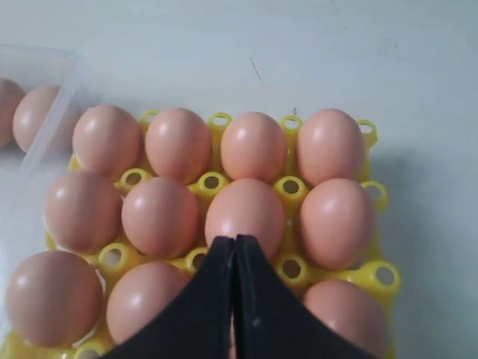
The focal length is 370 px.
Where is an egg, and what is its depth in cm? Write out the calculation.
Pixel: (246, 207)
Edges: (209, 207), (284, 223)
Size in the image = sqrt((284 - 209)^2 + (223 - 207)^2) = 77 px
True size: about 4.1 cm
Distance = focal length * true size / size in the image = 370 * 4.1 / 77 = 19.7 cm
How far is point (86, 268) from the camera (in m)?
0.195
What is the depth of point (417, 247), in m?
0.248
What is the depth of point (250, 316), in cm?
7.3
